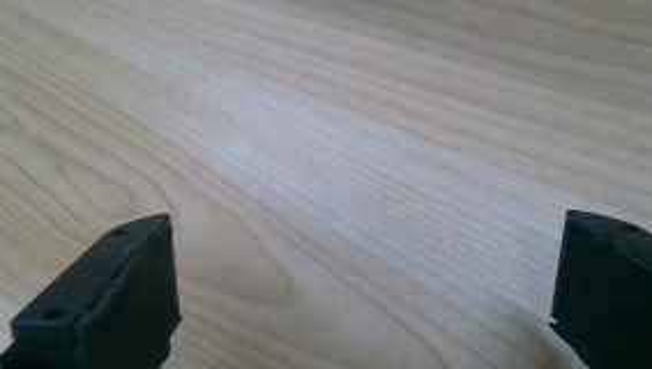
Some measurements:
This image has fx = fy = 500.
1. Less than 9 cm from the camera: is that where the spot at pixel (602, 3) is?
No
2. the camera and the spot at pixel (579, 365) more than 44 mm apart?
Yes
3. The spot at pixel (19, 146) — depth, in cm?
The spot at pixel (19, 146) sits about 14.8 cm away.
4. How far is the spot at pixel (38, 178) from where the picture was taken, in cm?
14.1 cm from the camera.
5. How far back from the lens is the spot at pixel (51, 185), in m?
It's roughly 0.139 m from the lens.
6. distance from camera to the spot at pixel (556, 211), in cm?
That's 12.3 cm.
